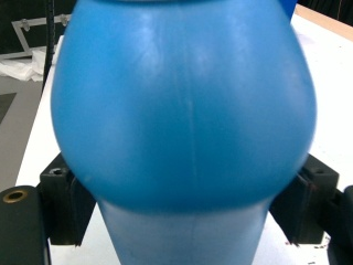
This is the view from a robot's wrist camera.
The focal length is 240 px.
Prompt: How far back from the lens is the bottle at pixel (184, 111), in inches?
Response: I'd estimate 1.8 in.

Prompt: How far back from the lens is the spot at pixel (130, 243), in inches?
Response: I'd estimate 2.8 in.

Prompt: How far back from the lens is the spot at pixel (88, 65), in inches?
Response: I'd estimate 1.9 in.

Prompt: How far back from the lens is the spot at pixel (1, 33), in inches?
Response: I'd estimate 62.2 in.

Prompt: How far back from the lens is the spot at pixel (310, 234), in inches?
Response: I'd estimate 3.1 in.

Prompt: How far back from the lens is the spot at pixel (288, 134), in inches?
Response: I'd estimate 2.2 in.

